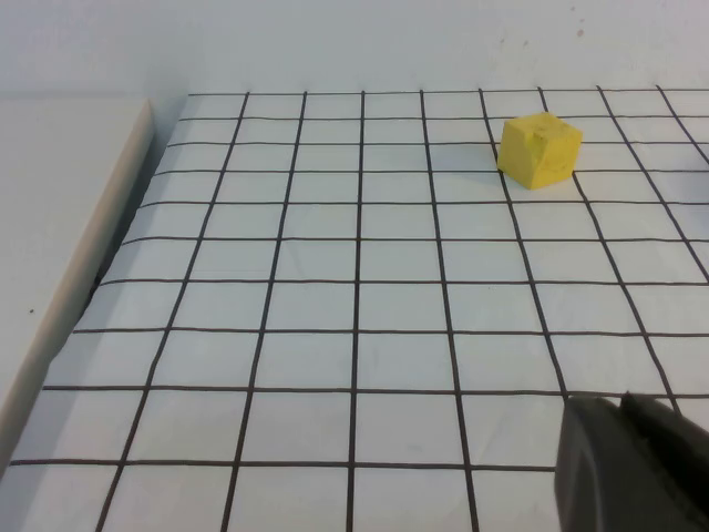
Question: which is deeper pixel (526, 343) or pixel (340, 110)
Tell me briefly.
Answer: pixel (340, 110)

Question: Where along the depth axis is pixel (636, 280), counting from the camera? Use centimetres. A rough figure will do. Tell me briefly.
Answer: It's about 44cm away.

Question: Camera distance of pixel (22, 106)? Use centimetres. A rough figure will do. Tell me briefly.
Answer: Maybe 61cm.

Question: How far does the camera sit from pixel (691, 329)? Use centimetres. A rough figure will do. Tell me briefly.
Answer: 41cm or so.

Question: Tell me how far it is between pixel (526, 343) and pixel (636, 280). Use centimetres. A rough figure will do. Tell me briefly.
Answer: Close to 10cm.

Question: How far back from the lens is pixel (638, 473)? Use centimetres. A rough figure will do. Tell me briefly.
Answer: 8cm from the camera.

